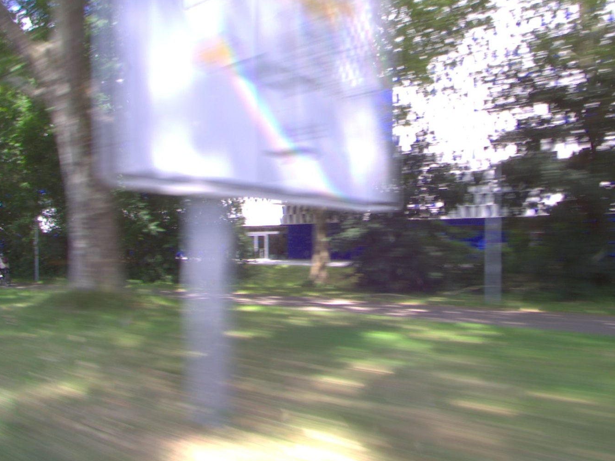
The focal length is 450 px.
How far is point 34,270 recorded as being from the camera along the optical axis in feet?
110

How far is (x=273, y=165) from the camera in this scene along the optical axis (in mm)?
4100

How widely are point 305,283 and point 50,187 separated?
1672 cm

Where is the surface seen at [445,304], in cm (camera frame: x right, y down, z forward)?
(416, 214, 1318)

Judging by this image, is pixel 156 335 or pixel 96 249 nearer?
pixel 156 335

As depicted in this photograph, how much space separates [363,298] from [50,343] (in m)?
10.4

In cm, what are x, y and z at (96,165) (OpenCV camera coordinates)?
(-419, -123, 961)

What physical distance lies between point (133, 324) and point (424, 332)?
14.8 feet

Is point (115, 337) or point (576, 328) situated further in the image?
point (576, 328)

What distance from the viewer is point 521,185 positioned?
1411cm

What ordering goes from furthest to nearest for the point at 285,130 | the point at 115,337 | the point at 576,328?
the point at 576,328, the point at 115,337, the point at 285,130

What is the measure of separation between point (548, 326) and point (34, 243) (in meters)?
35.2

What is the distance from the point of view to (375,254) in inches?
720

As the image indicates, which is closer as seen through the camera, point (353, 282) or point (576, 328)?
point (576, 328)

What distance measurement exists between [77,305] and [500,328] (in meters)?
7.92

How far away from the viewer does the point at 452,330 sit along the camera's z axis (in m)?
7.26

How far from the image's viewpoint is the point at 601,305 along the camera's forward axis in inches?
493

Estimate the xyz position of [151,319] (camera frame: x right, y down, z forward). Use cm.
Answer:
(-269, 150, 812)

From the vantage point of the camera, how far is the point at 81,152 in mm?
9480

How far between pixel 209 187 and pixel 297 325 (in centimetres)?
424

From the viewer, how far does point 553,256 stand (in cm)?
1625

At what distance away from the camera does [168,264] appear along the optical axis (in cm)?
2696

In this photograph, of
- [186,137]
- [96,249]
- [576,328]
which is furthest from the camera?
[96,249]
